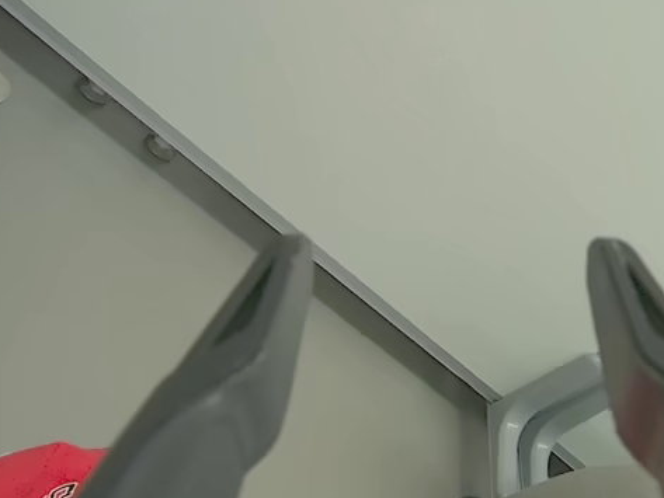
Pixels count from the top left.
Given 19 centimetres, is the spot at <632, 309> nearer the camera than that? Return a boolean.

true

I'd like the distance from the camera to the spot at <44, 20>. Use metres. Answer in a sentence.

From the lens, the spot at <44, 20> is about 0.702 metres away.

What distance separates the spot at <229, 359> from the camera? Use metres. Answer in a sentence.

The camera is separated from the spot at <229, 359> by 0.083 metres.

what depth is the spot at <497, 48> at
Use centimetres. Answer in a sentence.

In camera coordinates, the spot at <497, 48> has a depth of 64.3 centimetres.

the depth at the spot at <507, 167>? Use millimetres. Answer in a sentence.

The distance between the lens and the spot at <507, 167> is 724 millimetres.

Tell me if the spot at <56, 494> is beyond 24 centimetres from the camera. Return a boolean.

true

